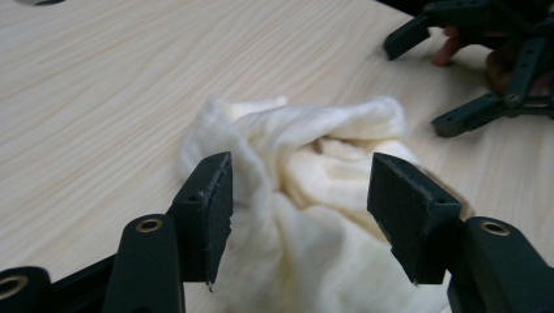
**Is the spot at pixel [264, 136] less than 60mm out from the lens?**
Nope

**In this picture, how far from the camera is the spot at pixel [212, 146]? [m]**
0.151m.

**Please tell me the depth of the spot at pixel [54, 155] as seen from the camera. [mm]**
Roughly 171mm from the viewpoint.

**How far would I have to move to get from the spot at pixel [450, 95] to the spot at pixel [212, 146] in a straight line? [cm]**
They're about 21.9cm apart.

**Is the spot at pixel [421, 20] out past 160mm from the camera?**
Yep

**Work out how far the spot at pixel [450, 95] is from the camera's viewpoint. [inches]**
Somewhere near 9.9in.

